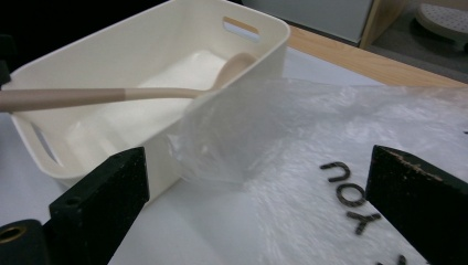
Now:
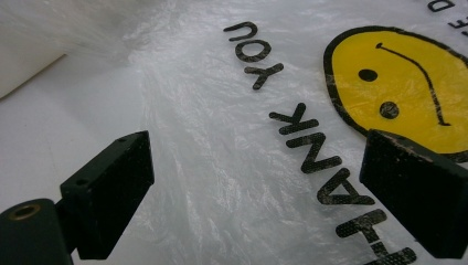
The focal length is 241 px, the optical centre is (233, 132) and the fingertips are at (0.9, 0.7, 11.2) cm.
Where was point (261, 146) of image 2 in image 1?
out of view
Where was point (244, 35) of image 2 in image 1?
[340, 177]
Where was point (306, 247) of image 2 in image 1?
out of view
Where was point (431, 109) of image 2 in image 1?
out of view
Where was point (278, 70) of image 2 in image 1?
[376, 218]
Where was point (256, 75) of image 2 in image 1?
[357, 220]
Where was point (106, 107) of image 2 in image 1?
[229, 231]
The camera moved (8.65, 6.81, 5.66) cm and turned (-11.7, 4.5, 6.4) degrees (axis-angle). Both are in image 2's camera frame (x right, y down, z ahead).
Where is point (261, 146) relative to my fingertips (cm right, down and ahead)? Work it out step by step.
In image 1: out of view, so can't triangulate
Depth ≈ 15.8 cm
Right of the camera = (x - centre x) × depth / focal length = (261 - 233) × 15.8 / 241 = 1.8 cm
Down from the camera = (y - centre y) × depth / focal length = (146 - 132) × 15.8 / 241 = 0.9 cm
Offset = (right, down, depth) - fingertips = (1.8, 0.9, 15.8) - (0.9, 0.7, 11.2) = (0.9, 0.2, 4.6) cm
Would closing now pinch that exact spot? no
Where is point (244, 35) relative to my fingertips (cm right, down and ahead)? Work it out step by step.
In image 1: (340, 177)
Lens distortion: small
With the camera's turn undone = (340, 177) rotated by (11.7, -4.5, -6.4) degrees = (318, 116)
Parallax in y = 116 - 35 = 81 px
Pixels from centre = 116 - 132 = -16 px
Depth = (focal length × move down - pixels from centre × move ahead) / parallax = (241 × 6.81 - (-16) × 5.66) / 81 = (1641.21 - (-90.56)) / 81 = 1731.77 / 81 = 21.4 cm
Right of the camera = (x - centre x) × depth / focal length = (244 - 233) × 21.4 / 241 = 1.0 cm
Down from the camera = (y - centre y) × depth / focal length = (35 - 132) × 21.4 / 241 = -8.6 cm
Offset = (right, down, depth) - fingertips = (1.0, -8.6, 21.4) - (0.9, 0.7, 11.2) = (0.1, -9.3, 10.2) cm
Would closing now pinch that exact spot? no
